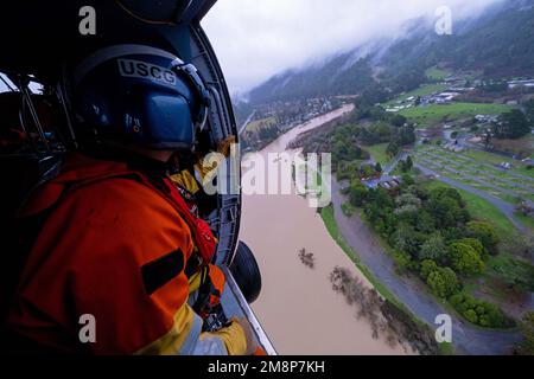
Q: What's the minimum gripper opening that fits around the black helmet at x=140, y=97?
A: Around 20.6 centimeters, I'd say.
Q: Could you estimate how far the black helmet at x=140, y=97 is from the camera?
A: 75.9 centimeters from the camera.
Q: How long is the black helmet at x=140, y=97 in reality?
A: Roughly 29.0 centimeters at its longest.
